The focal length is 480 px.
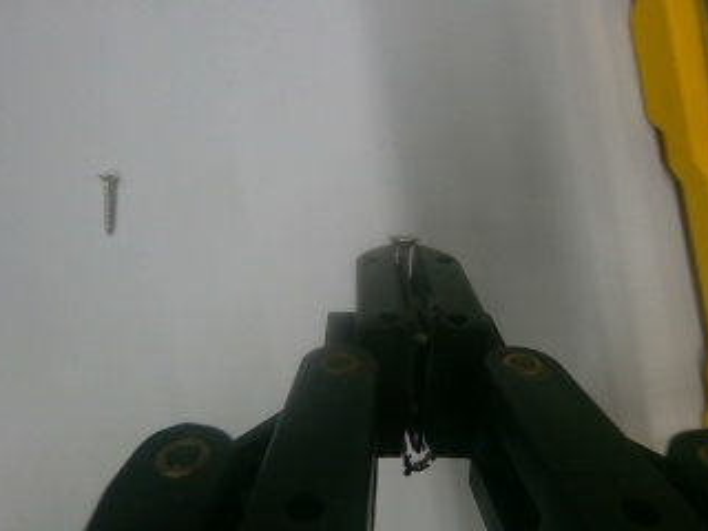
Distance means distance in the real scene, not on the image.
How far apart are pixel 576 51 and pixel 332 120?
11.8 cm

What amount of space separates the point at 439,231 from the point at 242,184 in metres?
0.088

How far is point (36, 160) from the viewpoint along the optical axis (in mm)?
198

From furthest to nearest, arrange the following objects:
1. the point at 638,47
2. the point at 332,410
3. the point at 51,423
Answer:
the point at 638,47 > the point at 51,423 > the point at 332,410

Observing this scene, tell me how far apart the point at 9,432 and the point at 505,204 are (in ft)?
0.756

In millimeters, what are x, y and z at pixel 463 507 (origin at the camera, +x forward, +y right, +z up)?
(213, 49, -108)

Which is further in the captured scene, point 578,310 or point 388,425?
point 578,310

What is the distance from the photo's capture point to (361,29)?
212mm

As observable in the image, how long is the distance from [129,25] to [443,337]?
20.1 centimetres

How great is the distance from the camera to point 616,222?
0.725 ft

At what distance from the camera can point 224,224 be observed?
0.673 feet

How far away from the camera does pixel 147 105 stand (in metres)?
0.202

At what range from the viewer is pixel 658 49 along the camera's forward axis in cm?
20.8

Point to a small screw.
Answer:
[401, 246]

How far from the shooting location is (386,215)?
0.212 meters

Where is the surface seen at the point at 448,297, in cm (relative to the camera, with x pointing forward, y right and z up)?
(8.6, 1.7, -0.6)

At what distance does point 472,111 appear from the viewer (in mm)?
216

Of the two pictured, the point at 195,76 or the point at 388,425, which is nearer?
the point at 388,425
